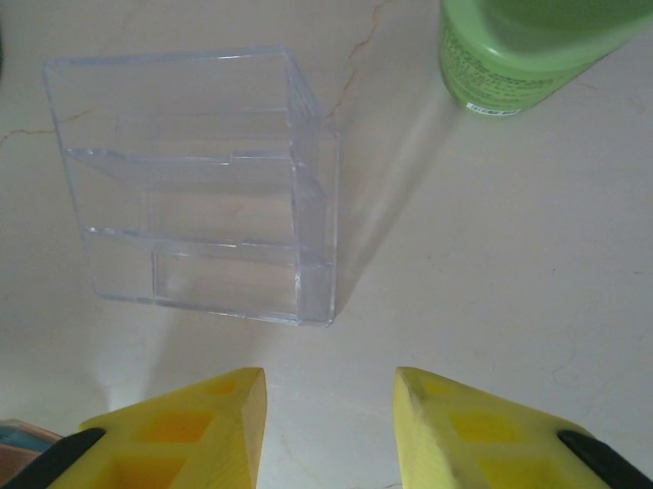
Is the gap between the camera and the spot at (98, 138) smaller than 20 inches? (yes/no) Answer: Yes
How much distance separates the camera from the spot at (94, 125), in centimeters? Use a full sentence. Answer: The spot at (94, 125) has a depth from the camera of 22.4 centimeters.
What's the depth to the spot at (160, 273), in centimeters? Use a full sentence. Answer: The z-distance from the camera to the spot at (160, 273) is 22.8 centimeters.
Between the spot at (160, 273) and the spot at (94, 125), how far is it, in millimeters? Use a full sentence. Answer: Going straight from the spot at (94, 125) to the spot at (160, 273) covers 91 millimeters.
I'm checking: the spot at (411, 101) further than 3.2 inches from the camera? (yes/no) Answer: Yes
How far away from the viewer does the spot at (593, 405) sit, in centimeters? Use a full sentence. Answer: Measured from the camera, the spot at (593, 405) is 17.7 centimeters away.
